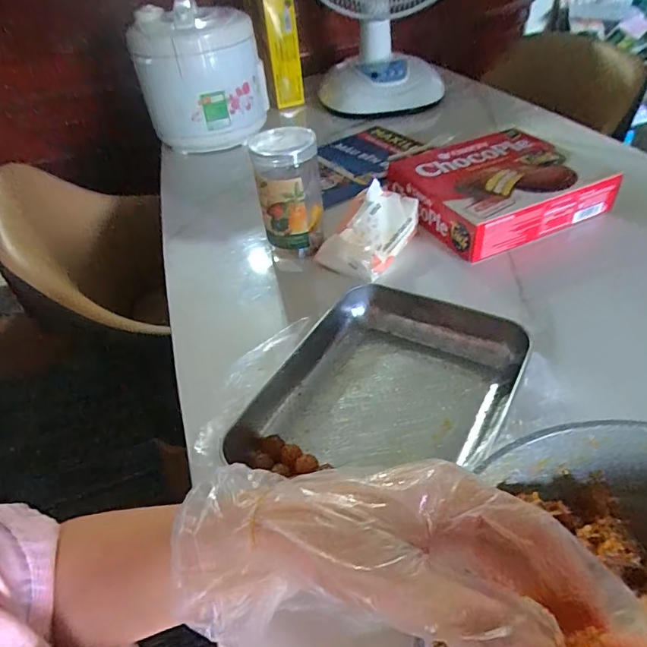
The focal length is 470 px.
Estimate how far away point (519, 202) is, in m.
0.662
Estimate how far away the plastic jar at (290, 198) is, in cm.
63.1
